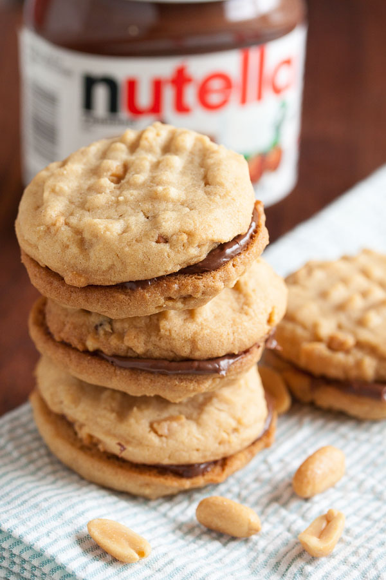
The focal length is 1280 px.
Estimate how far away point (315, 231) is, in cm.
43.5
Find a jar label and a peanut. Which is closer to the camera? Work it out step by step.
Jar label: at (172, 96), depth ≈ 42.9 cm
Peanut: at (228, 517), depth ≈ 30.6 cm
Compare the depths: 30.6 < 42.9
Closer: peanut
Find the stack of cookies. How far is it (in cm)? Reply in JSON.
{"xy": [150, 311], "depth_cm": 28.6}
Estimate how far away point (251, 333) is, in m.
0.302
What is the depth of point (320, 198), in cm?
50.0
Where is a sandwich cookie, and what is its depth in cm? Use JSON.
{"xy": [166, 340], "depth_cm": 29.6}
